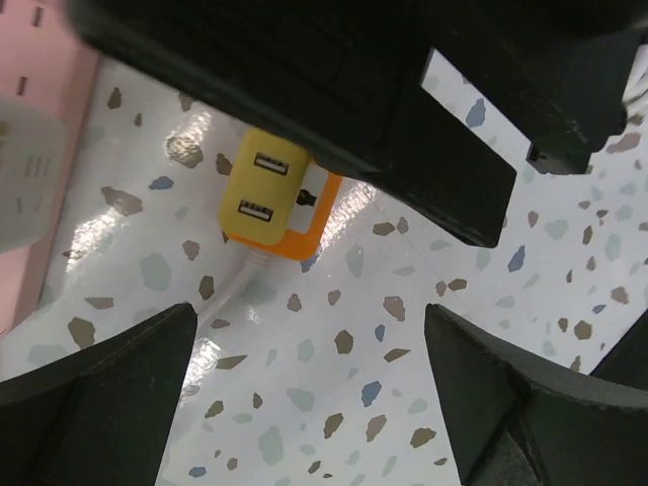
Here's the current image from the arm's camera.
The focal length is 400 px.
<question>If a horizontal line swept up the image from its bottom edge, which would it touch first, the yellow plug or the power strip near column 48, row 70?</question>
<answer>The yellow plug.</answer>
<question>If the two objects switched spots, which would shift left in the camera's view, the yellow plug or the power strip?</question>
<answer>The yellow plug.</answer>
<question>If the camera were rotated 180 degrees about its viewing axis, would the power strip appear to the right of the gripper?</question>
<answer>Yes.</answer>
